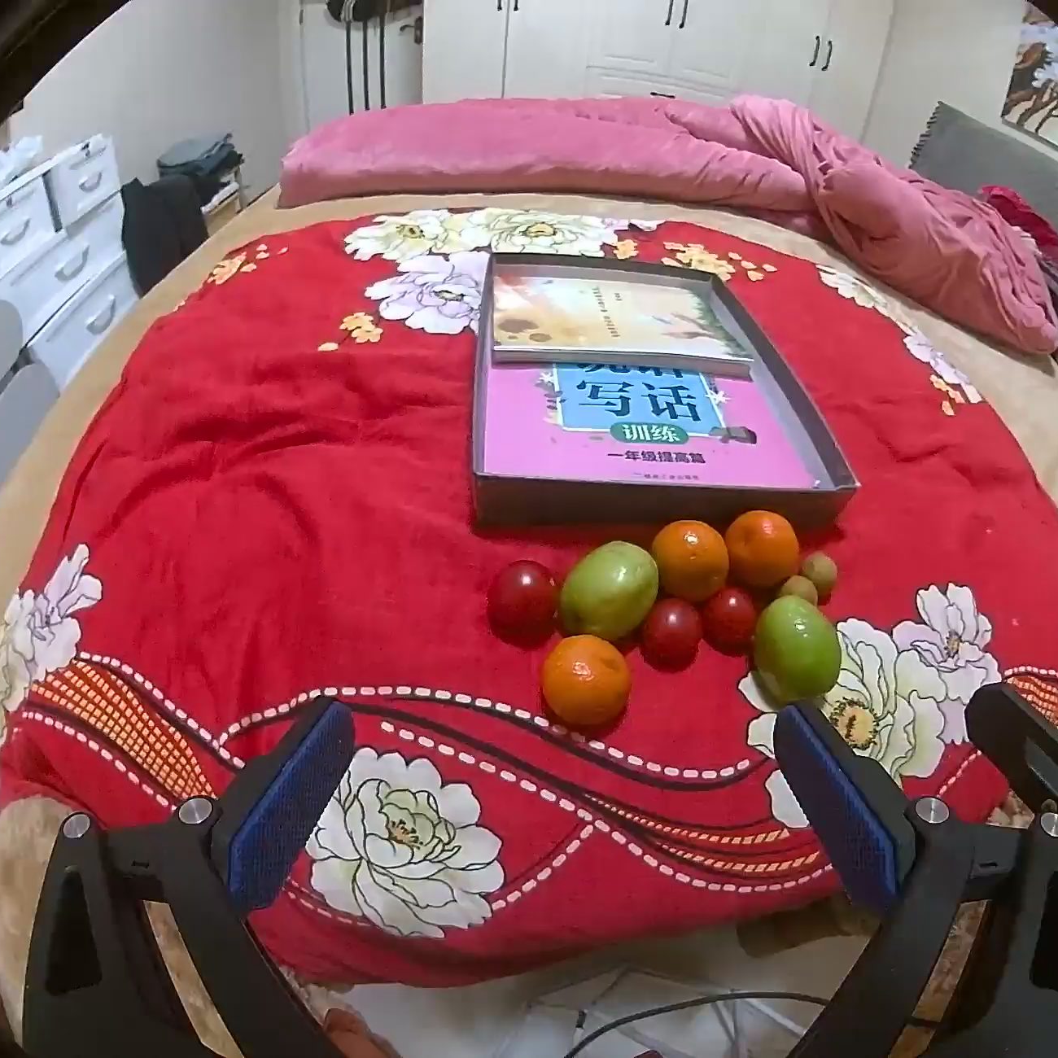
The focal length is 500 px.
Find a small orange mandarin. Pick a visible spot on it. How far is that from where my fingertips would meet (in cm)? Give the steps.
Where the fingertips would meet: pixel (568, 688), depth ~ 13.1 cm
Small orange mandarin: pixel (585, 680), depth ~ 20.2 cm
Forward = object depth - fingertip depth = 20.2 - 13.1 = 7.1 cm
Right of the fingertips ~ 0.7 cm
Down from the fingertips ~ 1.6 cm
Straight-line distance = sqrt(forward**2 + right**2 + down**2) = sqrt(7.1**2 + 0.7**2 + 1.6**2) = 7.3 cm
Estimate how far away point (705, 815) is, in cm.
19.7
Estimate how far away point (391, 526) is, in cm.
24.9
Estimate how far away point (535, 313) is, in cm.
37.3
